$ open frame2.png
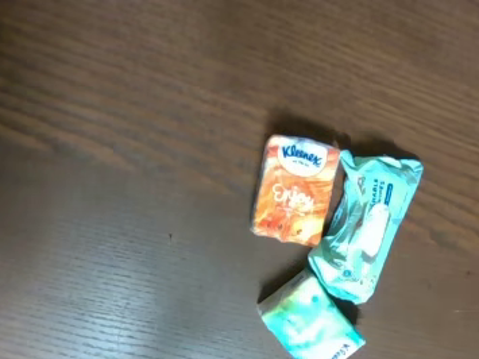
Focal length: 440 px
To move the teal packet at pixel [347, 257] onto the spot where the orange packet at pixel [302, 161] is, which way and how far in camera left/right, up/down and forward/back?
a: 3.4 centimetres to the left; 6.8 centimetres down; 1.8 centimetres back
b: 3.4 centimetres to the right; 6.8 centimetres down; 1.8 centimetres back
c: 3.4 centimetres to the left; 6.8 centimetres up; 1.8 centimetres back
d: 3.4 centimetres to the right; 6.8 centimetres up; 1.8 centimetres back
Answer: c
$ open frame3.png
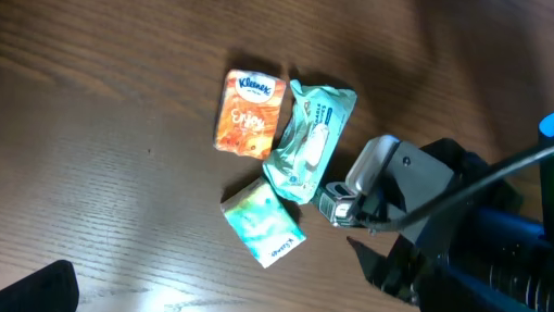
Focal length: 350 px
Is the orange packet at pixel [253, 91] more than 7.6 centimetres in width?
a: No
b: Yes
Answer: a
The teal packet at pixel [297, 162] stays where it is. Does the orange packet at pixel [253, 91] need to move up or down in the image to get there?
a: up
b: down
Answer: b
